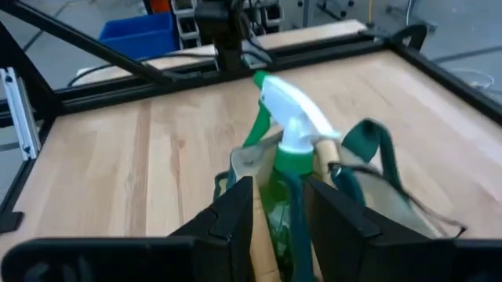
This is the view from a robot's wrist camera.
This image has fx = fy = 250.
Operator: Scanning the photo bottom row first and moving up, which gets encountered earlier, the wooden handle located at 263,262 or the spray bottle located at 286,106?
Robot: the wooden handle
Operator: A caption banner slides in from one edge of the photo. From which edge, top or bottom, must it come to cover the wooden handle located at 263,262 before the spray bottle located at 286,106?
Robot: bottom
